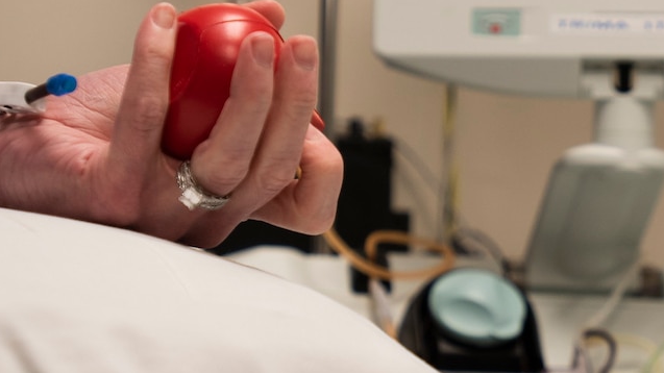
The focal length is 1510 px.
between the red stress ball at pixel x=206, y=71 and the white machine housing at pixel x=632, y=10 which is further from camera The white machine housing
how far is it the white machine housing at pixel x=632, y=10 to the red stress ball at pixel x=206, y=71 Approx. 51 centimeters
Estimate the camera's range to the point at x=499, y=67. Approx. 103 centimeters
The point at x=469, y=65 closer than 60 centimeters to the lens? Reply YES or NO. NO
